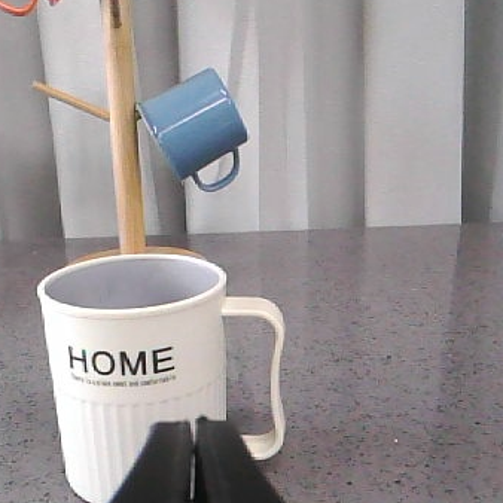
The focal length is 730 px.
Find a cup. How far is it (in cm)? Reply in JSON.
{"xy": [197, 127], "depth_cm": 56.4}
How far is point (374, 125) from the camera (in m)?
0.721
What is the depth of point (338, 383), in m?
0.436
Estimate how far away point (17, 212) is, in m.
0.802
